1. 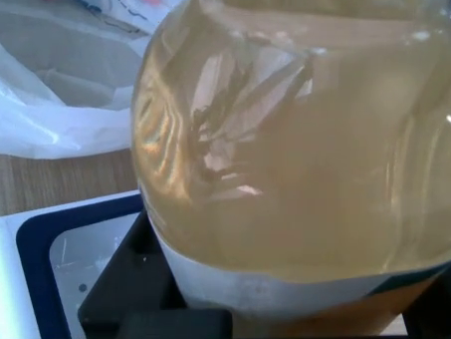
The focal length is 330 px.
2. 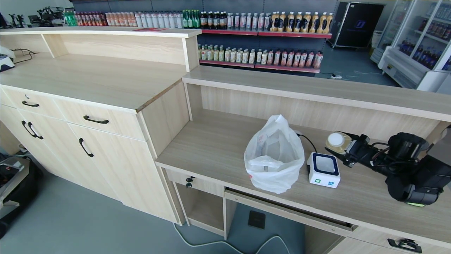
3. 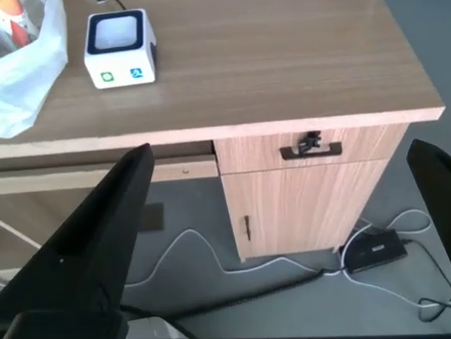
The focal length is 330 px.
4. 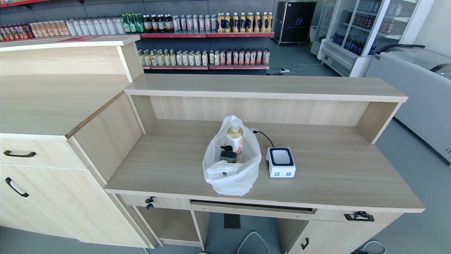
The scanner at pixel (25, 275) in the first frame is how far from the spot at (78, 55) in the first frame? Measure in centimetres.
20.8 cm
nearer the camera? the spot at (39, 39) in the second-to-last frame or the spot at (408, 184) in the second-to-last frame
The spot at (39, 39) in the second-to-last frame
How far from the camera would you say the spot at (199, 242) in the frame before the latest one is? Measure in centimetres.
104.3 cm
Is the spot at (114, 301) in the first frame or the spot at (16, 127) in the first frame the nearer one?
The spot at (114, 301) in the first frame
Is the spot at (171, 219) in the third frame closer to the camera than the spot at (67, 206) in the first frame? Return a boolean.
False
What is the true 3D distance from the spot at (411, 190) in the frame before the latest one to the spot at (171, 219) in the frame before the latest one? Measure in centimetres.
88.4 cm
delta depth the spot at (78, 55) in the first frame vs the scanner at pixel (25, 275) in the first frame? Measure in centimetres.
13.2 cm
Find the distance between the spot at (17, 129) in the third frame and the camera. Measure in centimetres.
47.6 cm
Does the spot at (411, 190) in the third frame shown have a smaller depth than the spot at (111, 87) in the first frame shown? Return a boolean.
False
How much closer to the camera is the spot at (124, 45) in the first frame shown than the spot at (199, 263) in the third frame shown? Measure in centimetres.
66.5 cm
